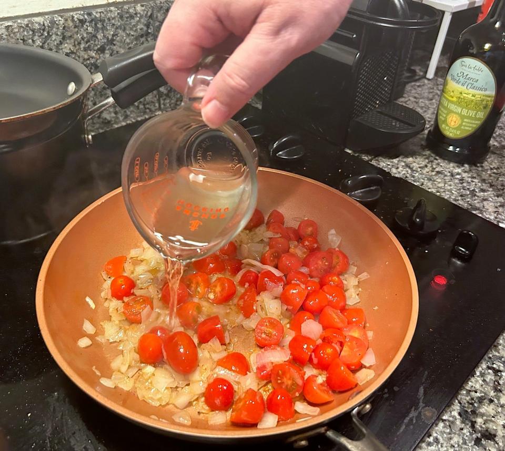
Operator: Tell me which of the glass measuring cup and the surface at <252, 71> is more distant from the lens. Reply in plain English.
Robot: The glass measuring cup is further away.
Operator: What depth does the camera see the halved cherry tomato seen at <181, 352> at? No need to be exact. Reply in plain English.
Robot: 43cm from the camera.
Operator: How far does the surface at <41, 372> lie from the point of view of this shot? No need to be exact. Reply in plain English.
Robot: It's about 43cm away.
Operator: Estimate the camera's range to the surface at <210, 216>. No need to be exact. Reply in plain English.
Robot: 43cm or so.
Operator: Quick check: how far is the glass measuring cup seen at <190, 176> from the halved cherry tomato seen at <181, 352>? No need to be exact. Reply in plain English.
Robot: Looks like 12cm.
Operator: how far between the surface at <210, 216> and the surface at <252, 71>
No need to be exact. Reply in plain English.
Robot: About 11cm apart.
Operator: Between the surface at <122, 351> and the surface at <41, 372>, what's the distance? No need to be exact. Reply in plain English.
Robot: Estimated: 5cm.
